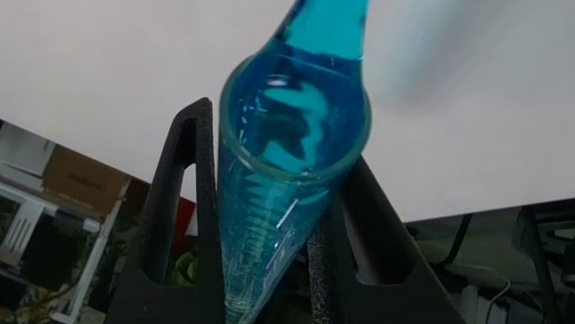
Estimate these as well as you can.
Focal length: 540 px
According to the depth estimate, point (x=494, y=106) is 21.3 centimeters from the camera.
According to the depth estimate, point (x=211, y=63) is 24.2 centimeters from the camera.
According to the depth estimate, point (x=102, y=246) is 287.2 centimeters from the camera.
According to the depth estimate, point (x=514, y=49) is 18.0 centimeters from the camera.
